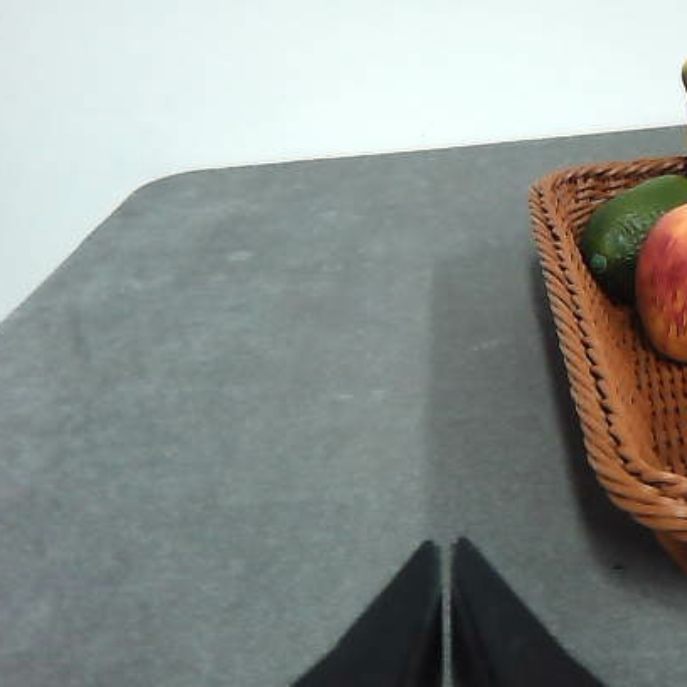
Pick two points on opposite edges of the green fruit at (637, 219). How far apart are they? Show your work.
True size ≈ 6.6 cm
Edge pixels: (598, 278), (668, 175)
Size in pixels = √((668 - 598)² + (278 - 175)²) = 125 px
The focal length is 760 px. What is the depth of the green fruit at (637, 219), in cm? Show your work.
Depth = focal length · true size / size in pixels = 760 · 6.6 / 125 = 40.1 cm
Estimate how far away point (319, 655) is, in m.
0.247
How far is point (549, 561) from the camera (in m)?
0.271
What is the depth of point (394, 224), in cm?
55.5
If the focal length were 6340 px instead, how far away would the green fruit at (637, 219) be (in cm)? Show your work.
Depth = focal length · true size / size in pixels = 6340 · 6.6 / 125 = 334.8 cm
